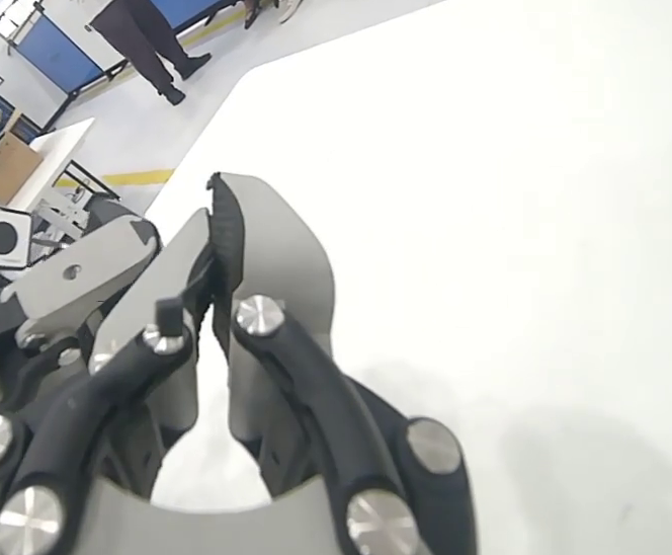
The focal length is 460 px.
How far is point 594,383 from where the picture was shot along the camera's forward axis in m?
0.243

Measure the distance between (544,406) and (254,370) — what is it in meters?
0.199

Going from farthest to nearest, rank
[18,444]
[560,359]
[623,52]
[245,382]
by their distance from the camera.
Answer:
[623,52] > [560,359] > [245,382] > [18,444]

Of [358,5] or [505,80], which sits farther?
[358,5]

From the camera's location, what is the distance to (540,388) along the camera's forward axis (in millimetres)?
253

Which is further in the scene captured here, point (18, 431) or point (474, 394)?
point (474, 394)

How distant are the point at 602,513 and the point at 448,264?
0.138 metres

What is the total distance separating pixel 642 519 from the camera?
217 millimetres

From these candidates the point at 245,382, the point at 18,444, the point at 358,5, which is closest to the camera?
the point at 18,444

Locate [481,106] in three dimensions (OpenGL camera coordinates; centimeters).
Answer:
(10.9, 13.4, -35.6)

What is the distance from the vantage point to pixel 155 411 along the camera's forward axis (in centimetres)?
8.4

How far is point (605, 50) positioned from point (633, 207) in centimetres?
12.6

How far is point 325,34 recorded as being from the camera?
79.27 inches

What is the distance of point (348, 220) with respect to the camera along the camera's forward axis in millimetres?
377

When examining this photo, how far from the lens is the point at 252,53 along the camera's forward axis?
2389 millimetres

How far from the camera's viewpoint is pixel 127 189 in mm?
2456

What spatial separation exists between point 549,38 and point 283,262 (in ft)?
1.132

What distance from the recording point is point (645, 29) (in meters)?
0.310

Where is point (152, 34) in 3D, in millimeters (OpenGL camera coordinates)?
(-1119, 1482, -2404)

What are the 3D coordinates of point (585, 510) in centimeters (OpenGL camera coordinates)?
(9.7, -9.2, -22.6)

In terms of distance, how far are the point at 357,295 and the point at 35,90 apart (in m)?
4.698

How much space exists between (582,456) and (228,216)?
19.9 centimetres

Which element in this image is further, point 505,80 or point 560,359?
point 505,80
